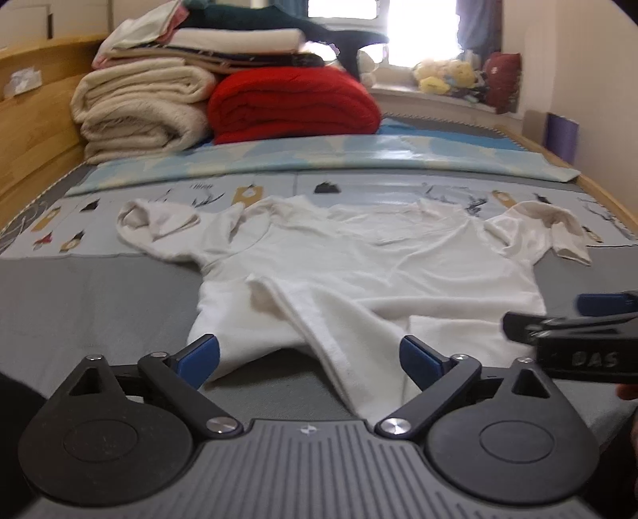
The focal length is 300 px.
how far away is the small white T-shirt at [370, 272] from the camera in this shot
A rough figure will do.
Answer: around 40 cm
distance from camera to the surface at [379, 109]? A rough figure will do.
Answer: around 89 cm
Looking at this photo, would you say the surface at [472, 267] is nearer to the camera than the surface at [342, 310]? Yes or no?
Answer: no
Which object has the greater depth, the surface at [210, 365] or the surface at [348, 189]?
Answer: the surface at [348, 189]
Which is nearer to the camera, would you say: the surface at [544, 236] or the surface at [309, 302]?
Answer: the surface at [309, 302]
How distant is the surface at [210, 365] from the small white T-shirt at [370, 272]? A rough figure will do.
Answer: around 30 cm
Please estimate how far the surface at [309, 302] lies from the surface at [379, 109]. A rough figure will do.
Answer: around 86 cm
